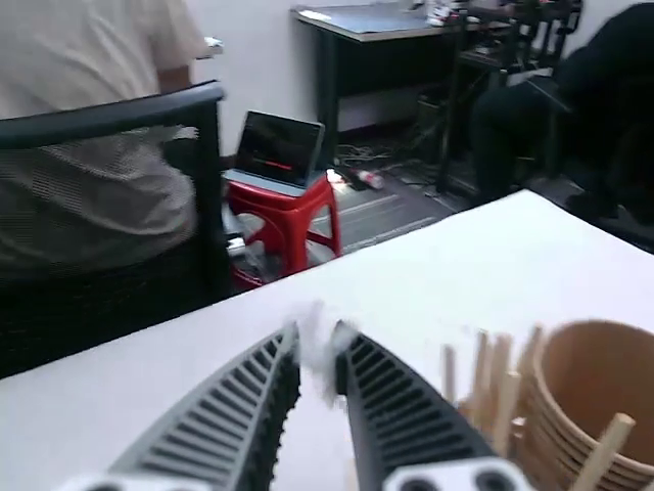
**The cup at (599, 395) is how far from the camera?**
About 232 millimetres

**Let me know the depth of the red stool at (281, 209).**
About 1346 millimetres

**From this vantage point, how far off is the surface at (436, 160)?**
About 2671 millimetres

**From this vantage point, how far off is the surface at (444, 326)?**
About 474 millimetres

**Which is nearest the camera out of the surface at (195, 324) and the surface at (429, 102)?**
The surface at (195, 324)

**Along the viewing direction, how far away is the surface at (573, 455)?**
About 178 millimetres

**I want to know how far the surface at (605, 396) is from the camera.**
About 230 millimetres

